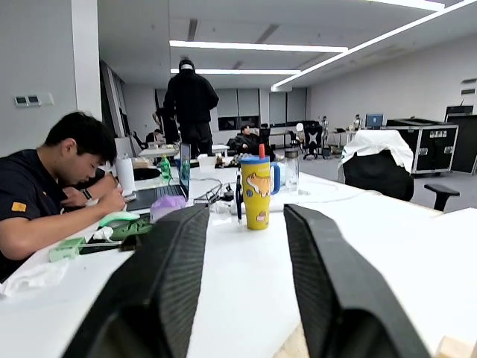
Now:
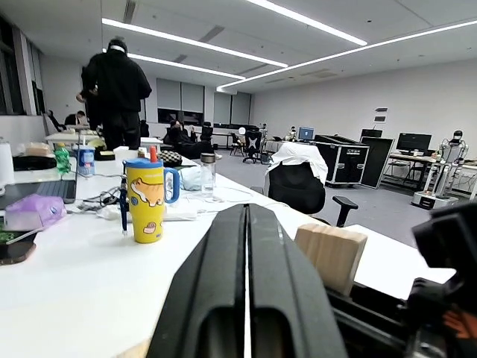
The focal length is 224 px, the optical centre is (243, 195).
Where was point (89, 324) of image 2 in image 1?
[246, 287]
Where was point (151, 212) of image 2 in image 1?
[263, 202]
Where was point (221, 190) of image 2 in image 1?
[304, 184]
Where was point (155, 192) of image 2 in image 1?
[265, 184]
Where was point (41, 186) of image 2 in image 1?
[158, 190]
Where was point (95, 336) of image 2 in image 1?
[256, 296]
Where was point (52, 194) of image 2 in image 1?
[169, 195]
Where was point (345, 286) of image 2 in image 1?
out of view
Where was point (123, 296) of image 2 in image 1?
[261, 269]
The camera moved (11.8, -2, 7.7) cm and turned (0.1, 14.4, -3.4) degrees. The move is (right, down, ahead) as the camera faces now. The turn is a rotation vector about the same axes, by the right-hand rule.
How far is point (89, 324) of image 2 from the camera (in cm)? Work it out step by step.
Match in image 1: (246, 287)
Lens distortion: small
Without the rotation = (246, 287) rotated by (-0.1, -14.4, 3.4) degrees = (183, 289)
Shift in x = 183 − 89 = 94 px
Pixels from centre = 183 − 243 = -60 px
Depth = (focal length × move right − pixels from centre × move ahead) ÷ shift = (224 × 11.8 − (-60) × 7.7) ÷ 94 = (2643.2 − (-462)) ÷ 94 = 3105.2 ÷ 94 = 33.0 cm
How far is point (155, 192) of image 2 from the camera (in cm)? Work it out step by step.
Match in image 1: (265, 184)
Lens distortion: small
Without the rotation = (265, 184) rotated by (-0.1, -14.4, 3.4) degrees = (209, 184)
Shift in x = 209 − 155 = 54 px
Pixels from centre = 209 − 243 = -34 px
Depth = (focal length × move right − pixels from centre × move ahead) ÷ shift = (224 × 11.8 − (-34) × 7.7) ÷ 54 = (2643.2 − (-261.8)) ÷ 54 = 2905 ÷ 54 = 53.8 cm
